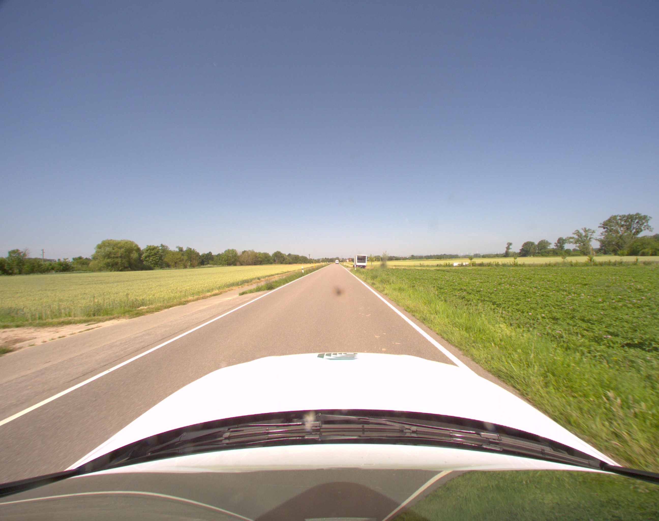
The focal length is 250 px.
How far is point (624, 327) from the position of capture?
5046 millimetres

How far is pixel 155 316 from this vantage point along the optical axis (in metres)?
9.28

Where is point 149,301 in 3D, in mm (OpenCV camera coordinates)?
(-9422, 2115, 12555)

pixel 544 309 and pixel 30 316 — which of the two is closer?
pixel 544 309

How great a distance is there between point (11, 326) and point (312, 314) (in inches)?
451

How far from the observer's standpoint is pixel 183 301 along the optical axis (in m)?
12.8

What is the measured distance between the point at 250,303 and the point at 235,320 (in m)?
3.01

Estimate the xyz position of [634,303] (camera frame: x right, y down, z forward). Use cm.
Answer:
(1034, 149, 848)

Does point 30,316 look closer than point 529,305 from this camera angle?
No

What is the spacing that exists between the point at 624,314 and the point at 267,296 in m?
12.2

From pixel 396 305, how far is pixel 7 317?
1490 cm

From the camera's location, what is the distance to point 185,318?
8.18 meters

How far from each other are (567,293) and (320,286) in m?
11.8

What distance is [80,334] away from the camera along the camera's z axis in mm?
7371

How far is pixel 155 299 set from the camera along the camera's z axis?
43.5ft

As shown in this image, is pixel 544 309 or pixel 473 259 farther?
pixel 473 259

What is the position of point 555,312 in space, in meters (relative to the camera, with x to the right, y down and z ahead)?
(6.49, 1.54, 7.24)

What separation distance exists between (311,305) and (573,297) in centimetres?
973

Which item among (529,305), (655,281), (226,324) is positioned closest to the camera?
(226,324)

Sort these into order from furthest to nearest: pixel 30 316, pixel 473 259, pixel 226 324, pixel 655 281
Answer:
pixel 473 259 > pixel 655 281 > pixel 30 316 > pixel 226 324

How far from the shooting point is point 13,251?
3036 inches

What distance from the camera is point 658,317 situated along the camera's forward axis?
20.6ft

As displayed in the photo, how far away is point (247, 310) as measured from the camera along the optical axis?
829 cm
